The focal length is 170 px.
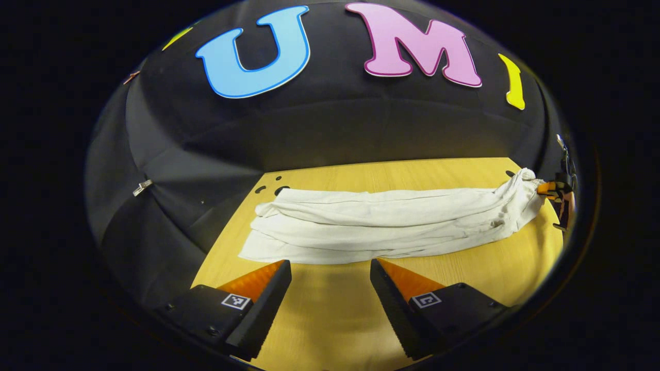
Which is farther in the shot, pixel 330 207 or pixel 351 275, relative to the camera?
pixel 330 207

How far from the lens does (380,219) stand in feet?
1.087

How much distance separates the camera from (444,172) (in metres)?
0.438

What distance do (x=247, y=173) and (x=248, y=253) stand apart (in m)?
0.437

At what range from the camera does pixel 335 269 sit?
0.873 feet

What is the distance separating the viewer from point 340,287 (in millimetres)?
231

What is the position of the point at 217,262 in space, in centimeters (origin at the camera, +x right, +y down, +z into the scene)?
(-27.5, 20.4, 29.9)

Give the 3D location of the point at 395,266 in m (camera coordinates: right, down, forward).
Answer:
(0.056, 0.075, 0.119)

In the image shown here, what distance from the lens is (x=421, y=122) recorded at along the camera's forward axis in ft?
1.268

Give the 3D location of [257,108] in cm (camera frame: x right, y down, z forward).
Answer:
(-19.7, -24.9, 37.0)

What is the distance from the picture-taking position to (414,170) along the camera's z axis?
1.584 ft

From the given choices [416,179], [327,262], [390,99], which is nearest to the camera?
[327,262]

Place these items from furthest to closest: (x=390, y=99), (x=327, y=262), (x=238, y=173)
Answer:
(x=238, y=173)
(x=390, y=99)
(x=327, y=262)

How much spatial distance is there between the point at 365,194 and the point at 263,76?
16.95 inches

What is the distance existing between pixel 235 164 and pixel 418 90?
0.695 meters

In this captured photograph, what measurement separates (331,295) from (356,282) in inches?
1.95

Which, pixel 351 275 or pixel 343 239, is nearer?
pixel 351 275

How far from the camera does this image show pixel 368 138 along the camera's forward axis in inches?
18.20

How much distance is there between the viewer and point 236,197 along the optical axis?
2.214ft

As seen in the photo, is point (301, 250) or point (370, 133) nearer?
point (301, 250)

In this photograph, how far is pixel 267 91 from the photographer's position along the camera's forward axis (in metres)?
0.327

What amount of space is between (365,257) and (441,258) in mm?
147

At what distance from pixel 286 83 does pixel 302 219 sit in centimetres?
37.9
